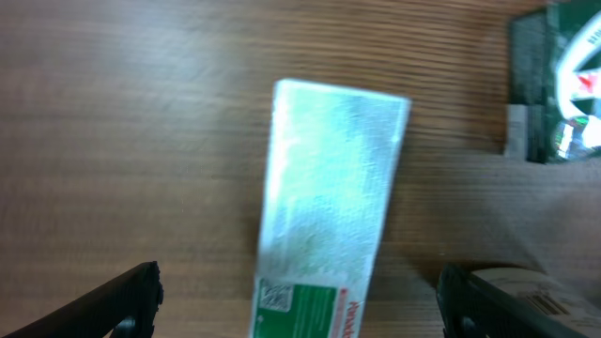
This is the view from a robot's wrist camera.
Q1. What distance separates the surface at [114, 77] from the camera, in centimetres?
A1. About 14 centimetres

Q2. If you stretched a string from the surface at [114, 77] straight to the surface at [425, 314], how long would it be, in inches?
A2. About 8 inches

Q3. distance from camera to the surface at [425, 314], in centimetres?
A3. About 17 centimetres

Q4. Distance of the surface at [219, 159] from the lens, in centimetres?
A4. About 15 centimetres

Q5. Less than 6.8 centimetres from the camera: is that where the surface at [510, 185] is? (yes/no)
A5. No

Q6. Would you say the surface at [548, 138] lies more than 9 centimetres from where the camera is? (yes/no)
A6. Yes

